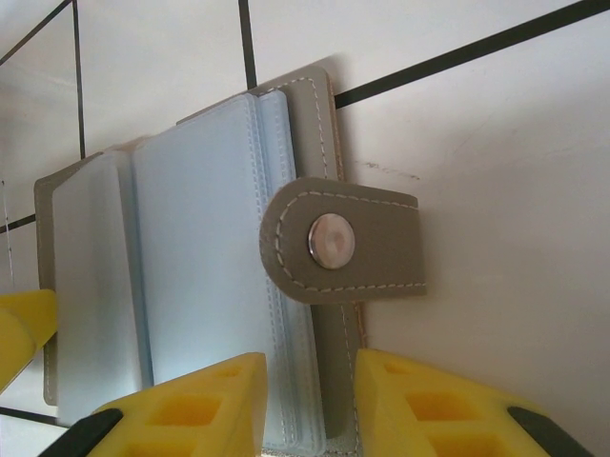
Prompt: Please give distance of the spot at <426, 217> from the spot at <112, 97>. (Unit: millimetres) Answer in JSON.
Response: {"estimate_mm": 141}

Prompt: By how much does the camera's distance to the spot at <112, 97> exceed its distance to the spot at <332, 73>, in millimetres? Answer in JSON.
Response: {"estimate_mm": 55}

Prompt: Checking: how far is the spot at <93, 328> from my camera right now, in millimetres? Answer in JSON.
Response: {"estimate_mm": 140}

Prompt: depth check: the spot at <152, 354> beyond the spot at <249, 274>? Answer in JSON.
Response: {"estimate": true}

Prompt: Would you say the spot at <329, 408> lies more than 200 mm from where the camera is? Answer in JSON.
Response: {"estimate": false}

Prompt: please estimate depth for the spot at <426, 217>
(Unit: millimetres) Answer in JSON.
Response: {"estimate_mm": 88}

